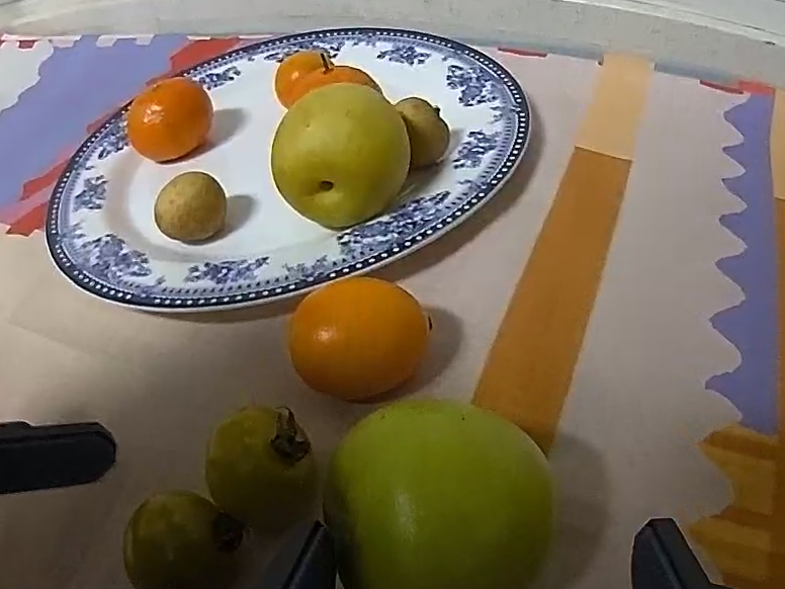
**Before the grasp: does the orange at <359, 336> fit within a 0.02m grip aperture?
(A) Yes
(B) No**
(B) No

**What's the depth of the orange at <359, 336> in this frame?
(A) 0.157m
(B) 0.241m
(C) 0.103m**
(A) 0.157m

